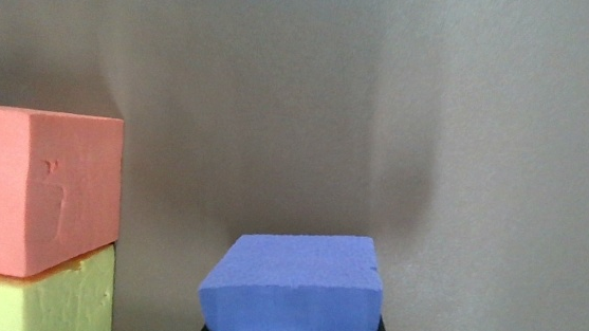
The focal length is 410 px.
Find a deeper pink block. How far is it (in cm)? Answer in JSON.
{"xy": [50, 164], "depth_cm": 15.5}
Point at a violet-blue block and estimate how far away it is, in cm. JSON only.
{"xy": [292, 302], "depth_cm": 12.8}
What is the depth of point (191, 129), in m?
0.196
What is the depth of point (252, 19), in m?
0.186
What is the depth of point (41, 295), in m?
0.159
